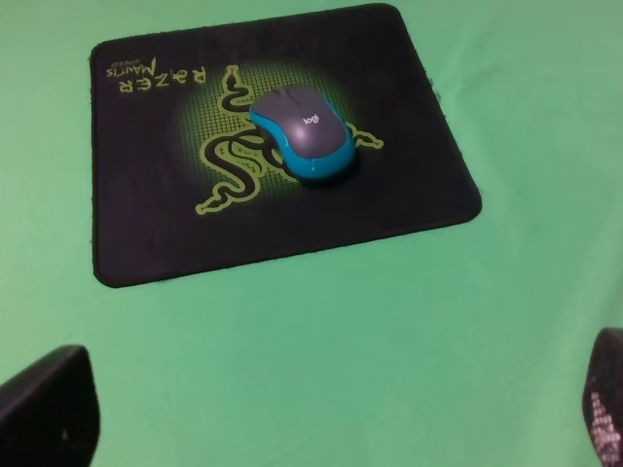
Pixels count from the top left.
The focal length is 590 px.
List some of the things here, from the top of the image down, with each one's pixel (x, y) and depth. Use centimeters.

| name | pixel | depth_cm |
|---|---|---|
| blue and gray computer mouse | [313, 140] | 41.6 |
| black mouse pad | [184, 183] | 43.6 |

